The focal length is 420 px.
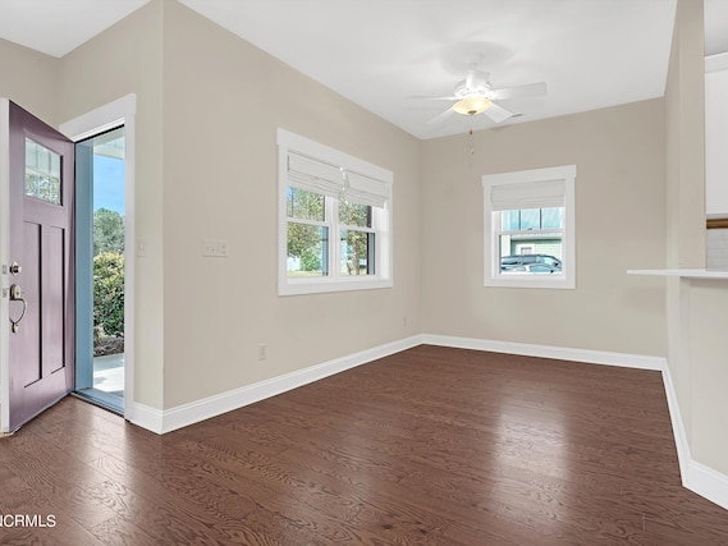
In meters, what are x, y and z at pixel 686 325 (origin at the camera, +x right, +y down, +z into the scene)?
(1.68, 0.27, 2.25)

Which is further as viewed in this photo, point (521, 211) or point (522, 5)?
point (521, 211)

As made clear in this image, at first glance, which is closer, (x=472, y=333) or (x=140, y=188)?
(x=140, y=188)

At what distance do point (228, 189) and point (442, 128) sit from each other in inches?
131

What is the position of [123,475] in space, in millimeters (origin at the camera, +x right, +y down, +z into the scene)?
(-1222, 1026, 2094)

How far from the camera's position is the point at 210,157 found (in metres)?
2.95

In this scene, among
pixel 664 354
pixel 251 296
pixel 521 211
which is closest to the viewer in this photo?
pixel 251 296

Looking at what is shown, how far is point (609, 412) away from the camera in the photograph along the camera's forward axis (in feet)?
10.3

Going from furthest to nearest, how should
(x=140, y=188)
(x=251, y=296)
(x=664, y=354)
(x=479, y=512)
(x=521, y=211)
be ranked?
(x=521, y=211) > (x=664, y=354) > (x=251, y=296) > (x=140, y=188) > (x=479, y=512)

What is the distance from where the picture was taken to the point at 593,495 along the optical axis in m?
1.99

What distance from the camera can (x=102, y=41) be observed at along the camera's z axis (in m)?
3.07

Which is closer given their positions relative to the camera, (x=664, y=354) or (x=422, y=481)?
(x=422, y=481)

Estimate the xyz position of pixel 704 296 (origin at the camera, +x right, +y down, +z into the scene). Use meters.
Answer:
(1.59, 0.11, 2.02)

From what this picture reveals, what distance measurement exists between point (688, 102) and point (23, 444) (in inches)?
167

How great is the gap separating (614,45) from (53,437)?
4.90 m

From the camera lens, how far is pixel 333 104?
423cm

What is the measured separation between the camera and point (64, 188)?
10.5ft

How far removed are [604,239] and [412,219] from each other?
2.26m

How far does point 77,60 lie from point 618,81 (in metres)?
4.79

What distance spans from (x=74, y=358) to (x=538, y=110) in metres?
5.25

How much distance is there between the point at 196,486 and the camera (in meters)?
2.00

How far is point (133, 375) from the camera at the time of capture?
9.26 feet

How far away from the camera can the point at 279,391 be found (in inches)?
139
